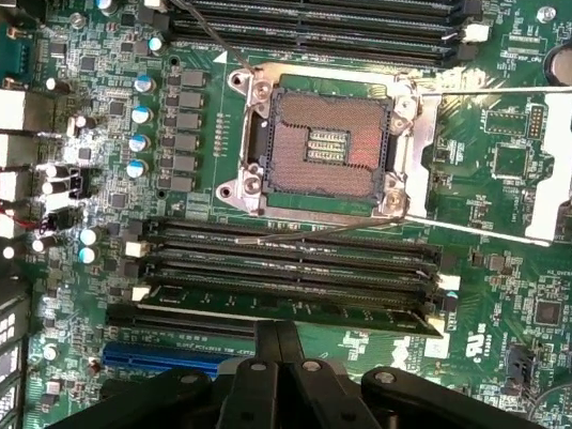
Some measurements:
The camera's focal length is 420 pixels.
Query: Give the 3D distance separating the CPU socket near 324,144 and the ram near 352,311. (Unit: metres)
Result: Straight line: 0.081 metres.
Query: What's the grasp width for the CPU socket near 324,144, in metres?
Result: My estimate is 0.058 metres.
